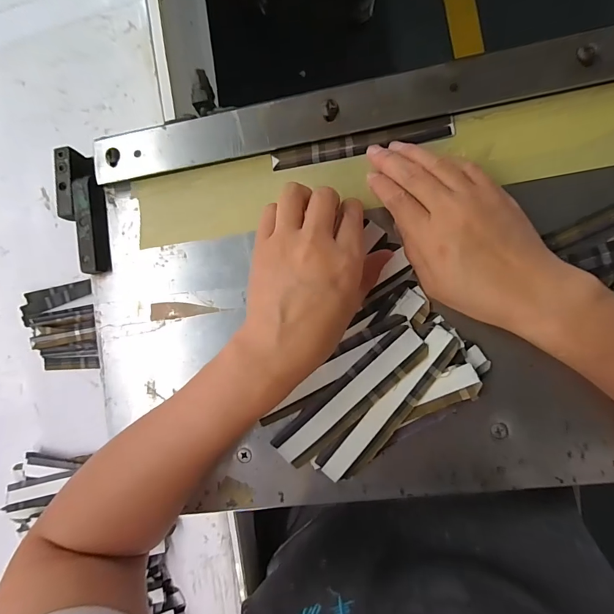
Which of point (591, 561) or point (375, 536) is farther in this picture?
point (375, 536)

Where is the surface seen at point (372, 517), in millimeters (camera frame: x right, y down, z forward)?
(59, 190, 327)

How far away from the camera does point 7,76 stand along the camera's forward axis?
471 millimetres

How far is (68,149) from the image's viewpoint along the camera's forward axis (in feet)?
1.04

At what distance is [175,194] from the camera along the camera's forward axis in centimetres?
30.2

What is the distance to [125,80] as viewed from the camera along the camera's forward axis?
0.45 metres

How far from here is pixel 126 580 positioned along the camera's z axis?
0.819 ft

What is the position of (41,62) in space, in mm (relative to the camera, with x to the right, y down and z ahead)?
(-338, -312, 463)

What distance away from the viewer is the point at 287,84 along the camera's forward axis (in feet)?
4.12

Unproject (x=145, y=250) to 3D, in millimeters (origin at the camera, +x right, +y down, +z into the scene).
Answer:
(-140, -49, 314)

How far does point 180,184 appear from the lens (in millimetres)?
302

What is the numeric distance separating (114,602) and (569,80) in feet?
1.58

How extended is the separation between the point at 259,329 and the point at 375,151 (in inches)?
6.53

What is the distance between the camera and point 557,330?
219 mm

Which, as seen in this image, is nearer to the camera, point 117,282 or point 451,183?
point 451,183

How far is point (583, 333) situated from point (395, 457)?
0.499 ft

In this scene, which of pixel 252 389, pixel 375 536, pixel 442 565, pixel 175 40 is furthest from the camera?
pixel 175 40

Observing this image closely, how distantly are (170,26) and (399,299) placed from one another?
0.45 m

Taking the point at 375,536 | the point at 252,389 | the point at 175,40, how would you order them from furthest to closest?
the point at 175,40, the point at 375,536, the point at 252,389

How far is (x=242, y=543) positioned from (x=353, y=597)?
0.740 feet

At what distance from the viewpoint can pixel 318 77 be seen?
4.223 feet

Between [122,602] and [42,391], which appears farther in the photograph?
[42,391]

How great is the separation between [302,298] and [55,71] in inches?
19.43
